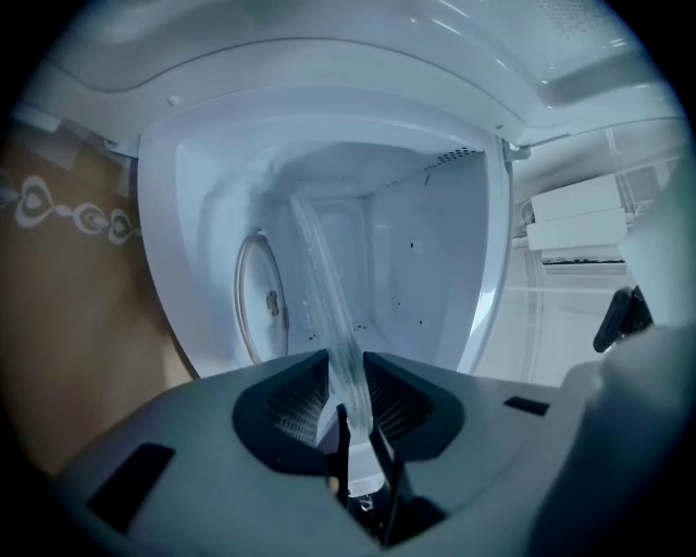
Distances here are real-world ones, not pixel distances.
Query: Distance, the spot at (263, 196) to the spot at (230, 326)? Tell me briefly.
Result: Just about 168 millimeters.
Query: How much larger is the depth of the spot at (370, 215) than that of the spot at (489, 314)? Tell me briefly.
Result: Roughly 188 millimeters farther from the camera.
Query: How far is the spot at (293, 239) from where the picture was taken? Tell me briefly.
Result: Roughly 296 millimeters from the viewpoint.
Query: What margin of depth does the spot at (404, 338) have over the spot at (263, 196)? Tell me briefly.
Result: The gap is 75 millimeters.
